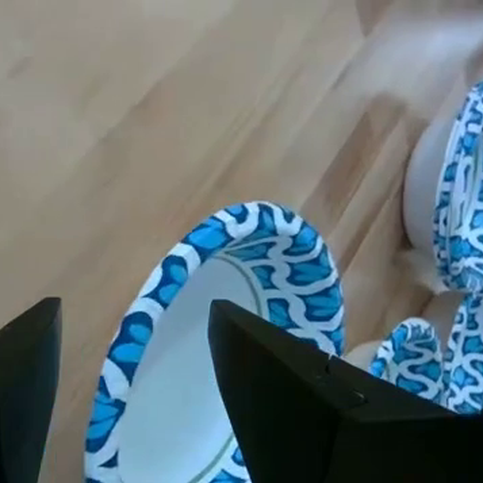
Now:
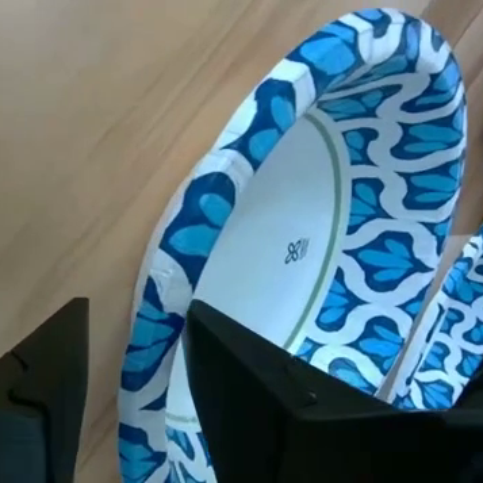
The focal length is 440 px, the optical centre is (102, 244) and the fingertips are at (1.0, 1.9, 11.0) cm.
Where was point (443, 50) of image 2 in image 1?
[295, 221]
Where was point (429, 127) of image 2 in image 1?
[306, 265]
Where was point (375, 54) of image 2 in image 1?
[240, 232]
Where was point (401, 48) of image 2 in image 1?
[260, 225]
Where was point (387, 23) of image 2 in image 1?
[246, 214]
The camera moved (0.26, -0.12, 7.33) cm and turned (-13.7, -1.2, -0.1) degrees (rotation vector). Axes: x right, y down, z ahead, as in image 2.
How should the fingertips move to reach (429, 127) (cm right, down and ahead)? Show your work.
Same point in image 1: (306, 265)
Lens distortion: small
With the camera's turn undone = (306, 265) rotated by (13.7, 1.2, 0.1) degrees = (321, 159)
Disparity in x = 321 - 429 = -108 px
Pixels from centre = 321 - 102 = 219 px
Depth = (focal length * move right - pixels from centre * move ahead) / disparity = (440 * 0.26 - 219 * 7.33) / (-108) = (114.4 - 1605.27) / (-108) = -1490.87 / (-108) = 13.8 cm
Right of the camera ~ 10.4 cm
Down from the camera ~ -3.8 cm
From the fingertips = (right, down, depth) - fingertips = (10.4, -3.8, 13.8) - (1.0, 1.9, 11.0) = (9.4, -5.7, 2.8) cm
Between the fingers? no
